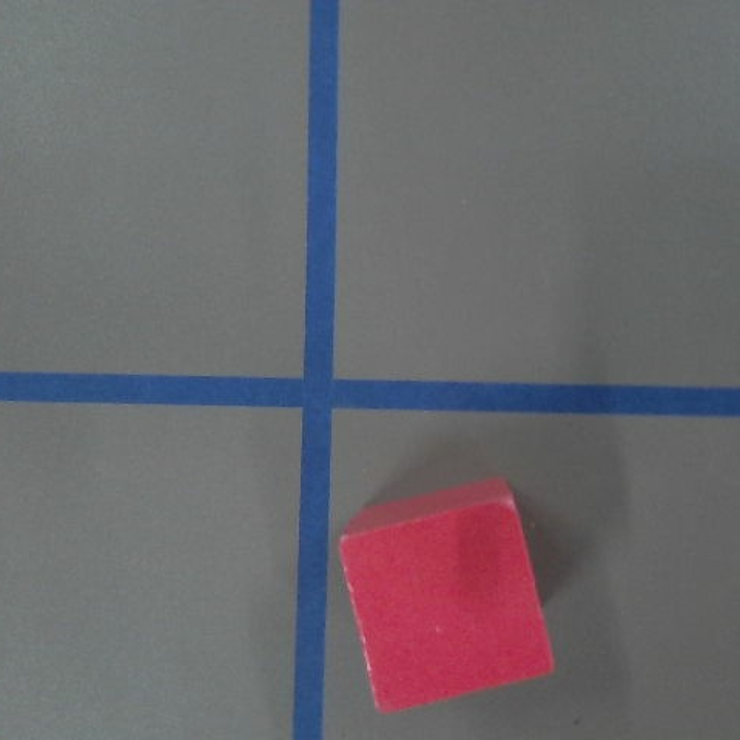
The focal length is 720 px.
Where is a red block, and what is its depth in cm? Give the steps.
Position in the image: (437, 563)
Opposite edges: (357, 614), (532, 572)
Span in the image = √((532 - 357)² + (614 - 572)²) = 180 px
Physical span ≈ 4.8 cm
Depth = focal length · physical span / span in the image = 720 · 4.8 / 180 = 19.2 cm
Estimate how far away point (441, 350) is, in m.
0.243
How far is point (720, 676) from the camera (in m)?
0.243
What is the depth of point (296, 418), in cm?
24.3
